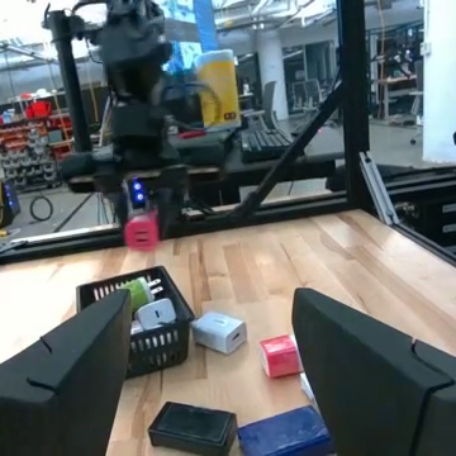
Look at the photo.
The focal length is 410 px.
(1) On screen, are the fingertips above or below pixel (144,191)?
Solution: below
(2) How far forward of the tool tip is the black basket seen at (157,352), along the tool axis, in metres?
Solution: about 0.234 m
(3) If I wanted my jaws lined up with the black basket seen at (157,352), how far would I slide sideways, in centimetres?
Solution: left: 3.0 cm
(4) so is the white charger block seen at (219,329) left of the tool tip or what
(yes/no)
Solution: no
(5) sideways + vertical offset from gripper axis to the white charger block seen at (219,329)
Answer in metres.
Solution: right: 0.033 m and down: 0.183 m
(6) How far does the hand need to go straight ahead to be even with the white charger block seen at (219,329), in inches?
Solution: about 10.4 in
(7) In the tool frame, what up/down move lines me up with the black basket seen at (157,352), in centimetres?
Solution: down: 18.8 cm
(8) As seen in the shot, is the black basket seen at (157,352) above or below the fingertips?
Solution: below
